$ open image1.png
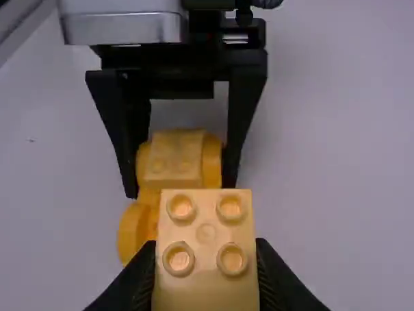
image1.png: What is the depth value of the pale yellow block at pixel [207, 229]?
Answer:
8.8 cm
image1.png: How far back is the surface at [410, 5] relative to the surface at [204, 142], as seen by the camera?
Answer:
13.1 cm
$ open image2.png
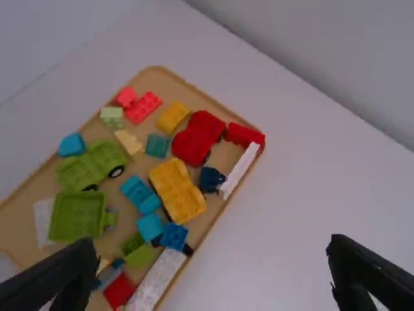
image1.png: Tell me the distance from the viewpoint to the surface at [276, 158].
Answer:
20.1 cm
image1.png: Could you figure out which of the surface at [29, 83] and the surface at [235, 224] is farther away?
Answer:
The surface at [29, 83]
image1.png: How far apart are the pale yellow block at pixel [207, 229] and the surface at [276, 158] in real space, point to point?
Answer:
12.6 cm
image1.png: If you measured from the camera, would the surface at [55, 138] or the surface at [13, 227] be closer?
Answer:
The surface at [13, 227]
